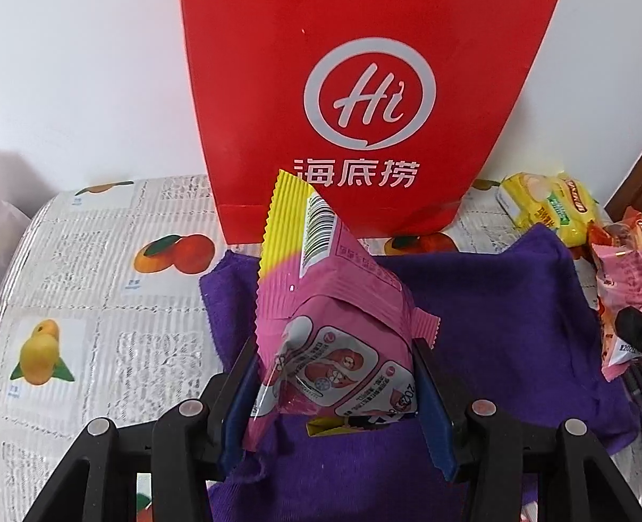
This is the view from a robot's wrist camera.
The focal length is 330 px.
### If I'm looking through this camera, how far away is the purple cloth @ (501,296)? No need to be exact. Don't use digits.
Two hundred seventy-four millimetres

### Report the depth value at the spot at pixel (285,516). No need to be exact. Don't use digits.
One hundred sixty millimetres

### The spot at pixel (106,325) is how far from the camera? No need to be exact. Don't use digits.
Two hundred thirty-five millimetres

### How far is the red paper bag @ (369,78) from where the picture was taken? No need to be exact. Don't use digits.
One hundred seventy-two millimetres

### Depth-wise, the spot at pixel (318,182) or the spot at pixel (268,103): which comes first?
The spot at pixel (268,103)

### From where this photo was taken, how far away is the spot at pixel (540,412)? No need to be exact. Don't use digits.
Two hundred nine millimetres

